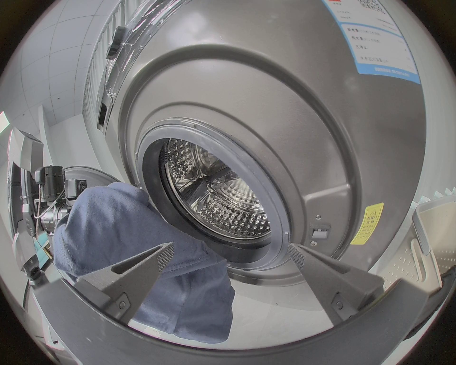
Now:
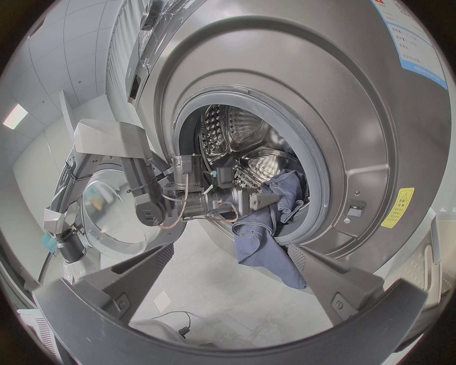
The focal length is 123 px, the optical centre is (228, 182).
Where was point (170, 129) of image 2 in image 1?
[134, 160]
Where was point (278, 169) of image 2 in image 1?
[250, 190]
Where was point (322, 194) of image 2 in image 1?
[282, 221]
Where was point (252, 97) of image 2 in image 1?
[199, 131]
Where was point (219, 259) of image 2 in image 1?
hidden
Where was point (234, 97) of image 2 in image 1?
[183, 131]
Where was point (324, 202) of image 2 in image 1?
[284, 229]
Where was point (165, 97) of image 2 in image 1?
[128, 127]
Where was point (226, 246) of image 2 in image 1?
hidden
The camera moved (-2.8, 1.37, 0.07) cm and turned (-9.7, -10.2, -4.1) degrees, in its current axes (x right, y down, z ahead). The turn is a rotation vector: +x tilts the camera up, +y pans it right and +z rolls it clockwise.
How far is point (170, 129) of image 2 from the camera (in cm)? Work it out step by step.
In image 1: (134, 160)
Lens distortion: too large to triangulate
Depth by eye ≈ 25.2 cm
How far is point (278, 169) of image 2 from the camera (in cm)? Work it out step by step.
In image 1: (250, 190)
Lens distortion: small
With the camera's turn undone = (250, 190) rotated by (9.7, 10.2, 4.1) degrees = (274, 171)
Disparity in x = 274 - 278 = -4 px, too small to triangulate
Depth by eye ≈ 47.4 cm
